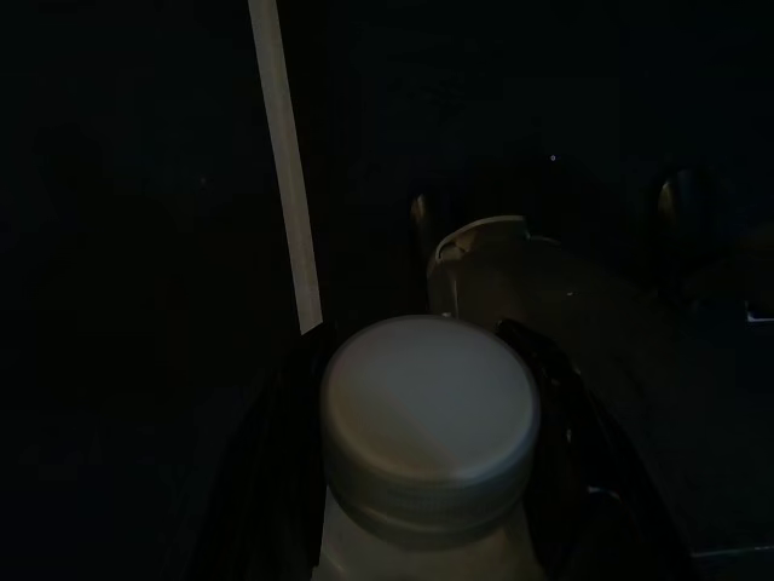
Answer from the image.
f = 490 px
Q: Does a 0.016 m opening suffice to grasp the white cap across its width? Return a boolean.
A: false
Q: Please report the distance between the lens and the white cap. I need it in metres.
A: I'd estimate 0.073 m.
